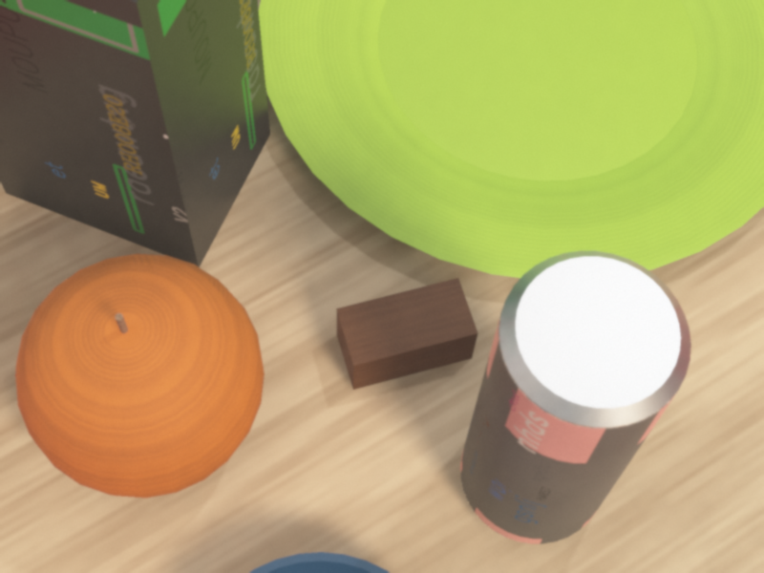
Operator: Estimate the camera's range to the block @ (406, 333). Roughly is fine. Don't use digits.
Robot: four hundred fifty-seven millimetres
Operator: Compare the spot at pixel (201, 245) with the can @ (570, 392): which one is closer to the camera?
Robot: the can @ (570, 392)
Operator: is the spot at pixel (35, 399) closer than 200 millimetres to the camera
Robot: nope
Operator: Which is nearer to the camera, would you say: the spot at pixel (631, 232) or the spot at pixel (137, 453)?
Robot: the spot at pixel (137, 453)
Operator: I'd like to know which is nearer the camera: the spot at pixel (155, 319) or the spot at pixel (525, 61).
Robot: the spot at pixel (155, 319)
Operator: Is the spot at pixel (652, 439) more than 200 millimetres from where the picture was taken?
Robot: yep
